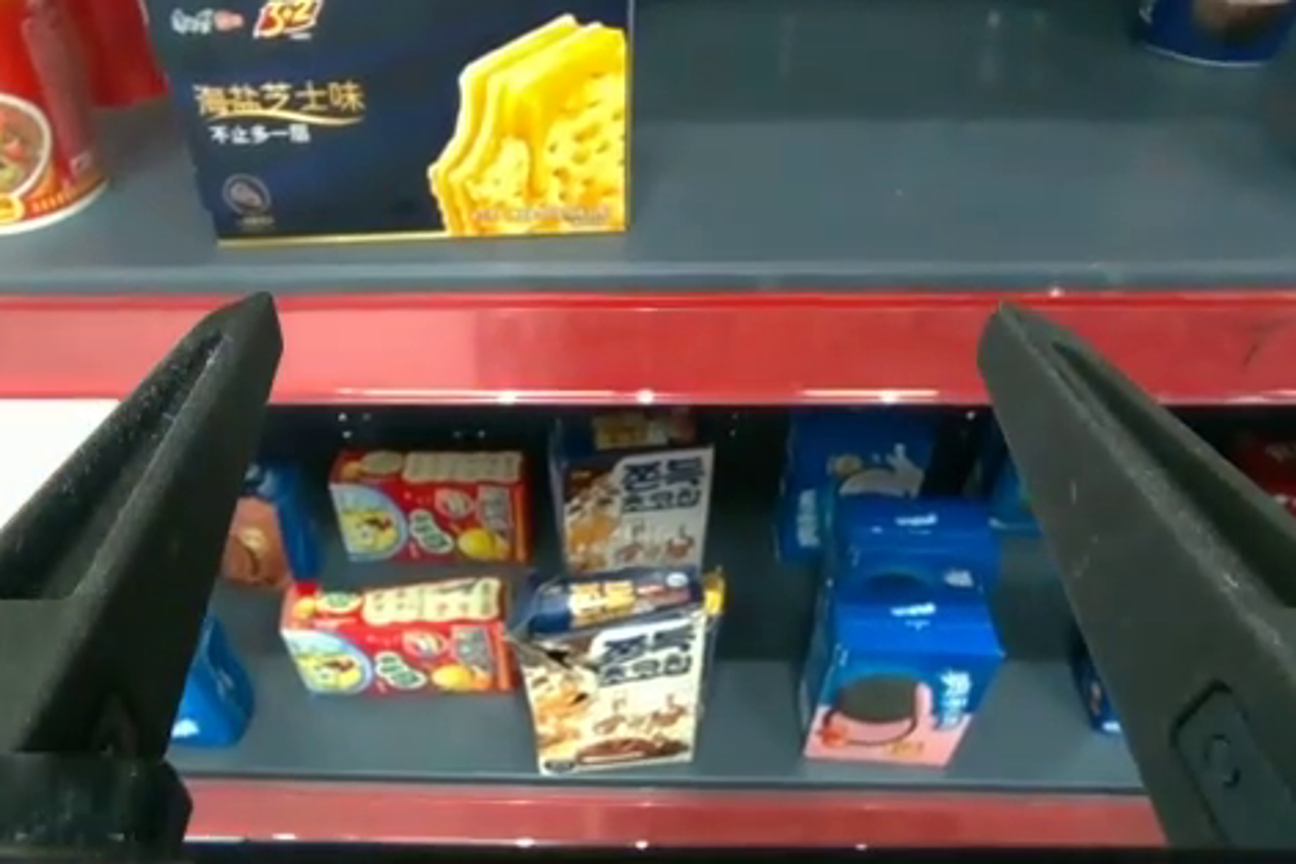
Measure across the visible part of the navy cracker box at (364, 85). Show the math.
Actual size ≈ 15.6 cm
Opposite edges: (173, 92), (629, 76)
Apparent size = sqrt((629 - 173)^2 + (92 - 76)^2) = 456 px
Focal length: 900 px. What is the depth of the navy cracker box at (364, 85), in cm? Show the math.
Distance from the camera = focal length * actual size / apparent size = 900 * 15.6 / 456 = 30.8 cm
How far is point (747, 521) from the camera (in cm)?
72.8
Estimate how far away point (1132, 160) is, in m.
0.38
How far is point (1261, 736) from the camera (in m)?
0.07
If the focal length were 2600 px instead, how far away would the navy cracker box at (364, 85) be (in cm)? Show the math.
Distance from the camera = focal length * actual size / apparent size = 2600 * 15.6 / 456 = 88.9 cm
